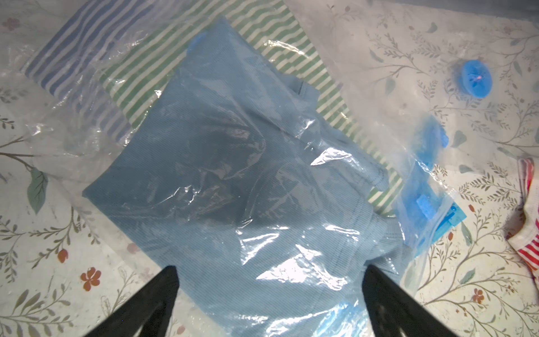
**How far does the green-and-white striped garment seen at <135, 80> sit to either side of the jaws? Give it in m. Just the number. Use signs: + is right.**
-0.144

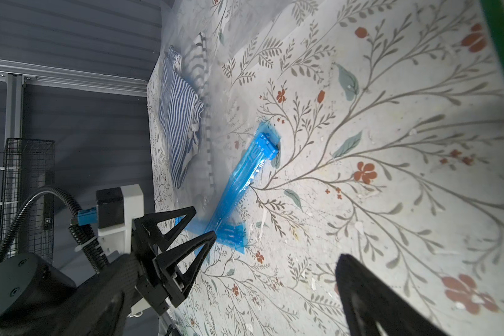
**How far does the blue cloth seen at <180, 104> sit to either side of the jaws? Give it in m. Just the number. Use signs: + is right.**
-0.131

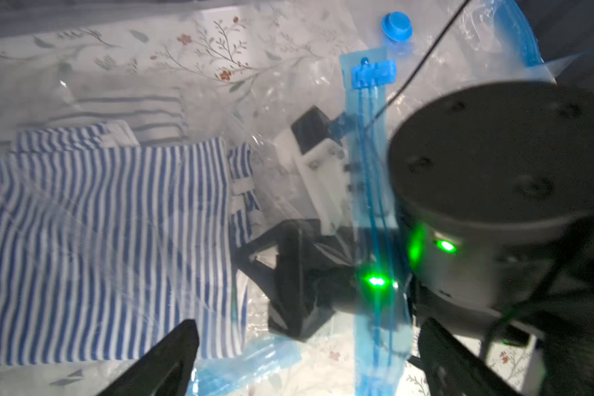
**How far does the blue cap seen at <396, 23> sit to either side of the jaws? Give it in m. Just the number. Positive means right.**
0.139

